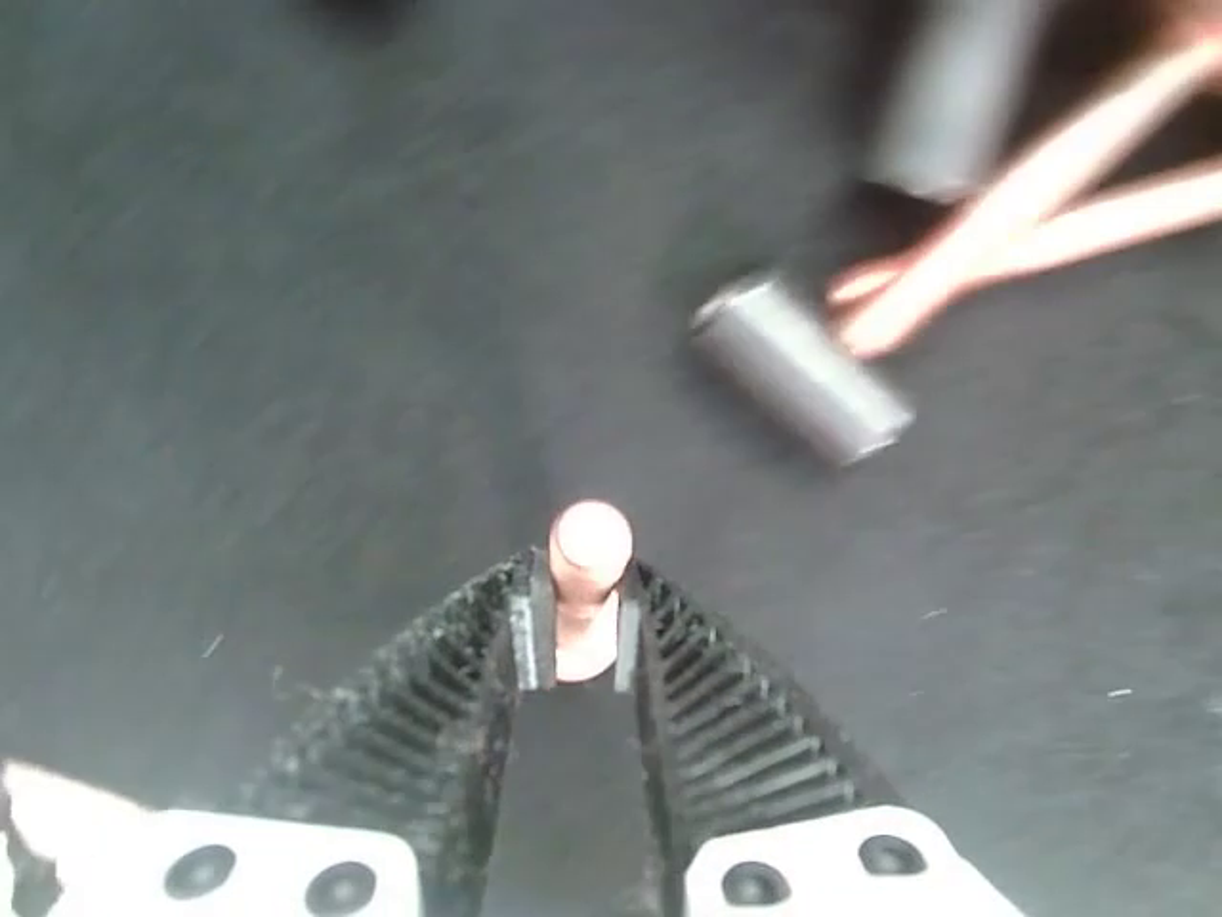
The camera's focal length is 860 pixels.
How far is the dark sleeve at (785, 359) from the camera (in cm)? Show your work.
Actual size: about 4.2 cm
Edge pixels: (719, 292), (875, 451)
Apparent size = sqrt((875 - 719)^2 + (451 - 292)^2) = 223 px
Distance = focal length * actual size / apparent size = 860 * 4.2 / 223 = 16.2 cm
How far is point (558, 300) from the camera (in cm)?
17.2
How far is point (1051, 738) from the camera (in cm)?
19.5
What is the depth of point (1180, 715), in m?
0.189
